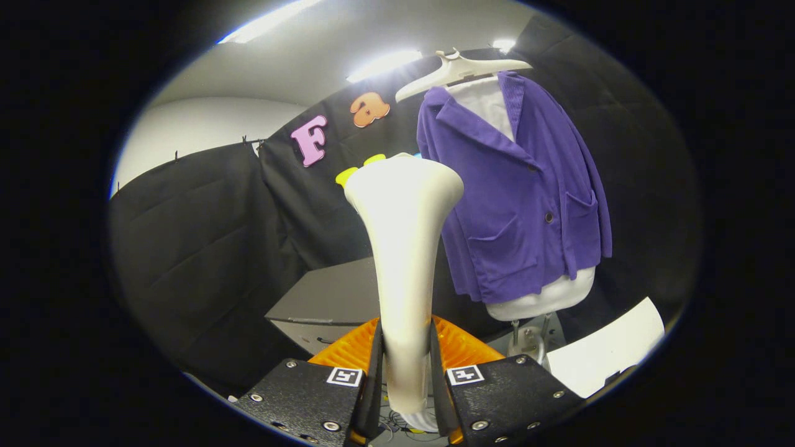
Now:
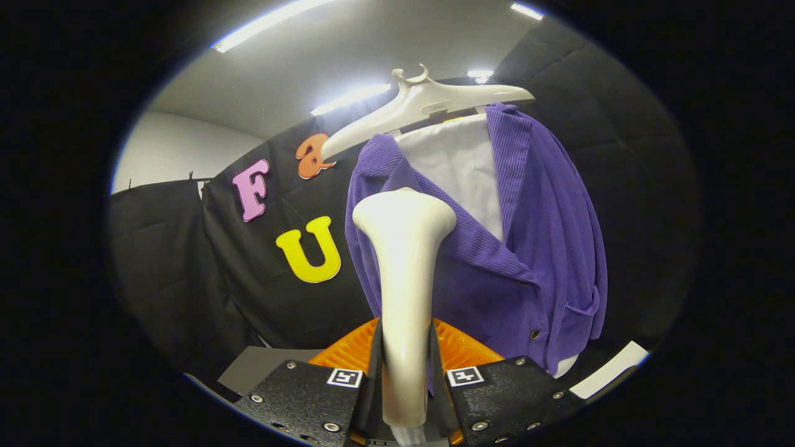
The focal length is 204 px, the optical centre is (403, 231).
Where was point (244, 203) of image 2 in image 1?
[304, 151]
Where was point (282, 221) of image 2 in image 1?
[342, 161]
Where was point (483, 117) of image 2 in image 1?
[496, 78]
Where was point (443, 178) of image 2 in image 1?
[475, 110]
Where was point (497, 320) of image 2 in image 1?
[516, 195]
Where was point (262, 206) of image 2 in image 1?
[322, 152]
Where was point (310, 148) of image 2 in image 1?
[363, 103]
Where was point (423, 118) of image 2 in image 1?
[460, 79]
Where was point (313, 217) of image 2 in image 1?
[370, 156]
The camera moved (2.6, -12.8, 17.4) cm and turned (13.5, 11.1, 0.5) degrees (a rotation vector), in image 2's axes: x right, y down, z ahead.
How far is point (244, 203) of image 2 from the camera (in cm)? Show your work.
Same point in image 1: (304, 151)
Lens distortion: too large to triangulate
Depth by eye ≈ 77.5 cm
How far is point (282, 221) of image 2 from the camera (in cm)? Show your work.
Same point in image 1: (342, 161)
Lens distortion: too large to triangulate
Depth by eye ≈ 80.2 cm
